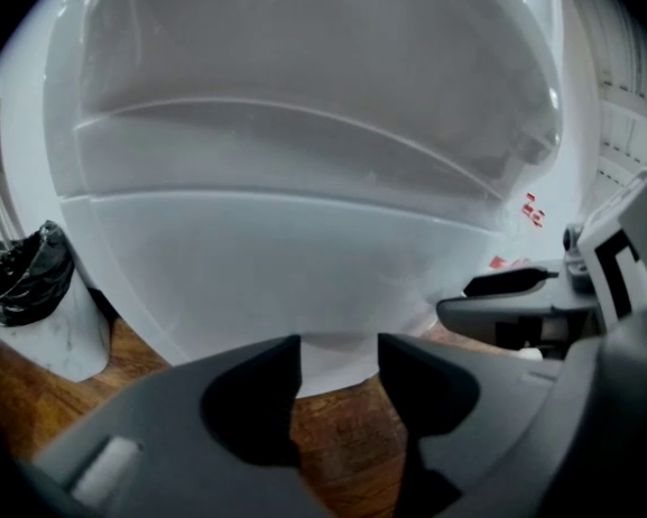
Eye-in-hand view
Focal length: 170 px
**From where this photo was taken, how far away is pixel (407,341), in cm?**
7.6 centimetres

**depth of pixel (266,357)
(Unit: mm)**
66 millimetres

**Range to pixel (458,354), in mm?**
51 millimetres

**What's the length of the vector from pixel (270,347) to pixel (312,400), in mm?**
307 millimetres

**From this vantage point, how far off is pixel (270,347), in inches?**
3.0 inches

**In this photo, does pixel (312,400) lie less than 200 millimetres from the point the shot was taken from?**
no

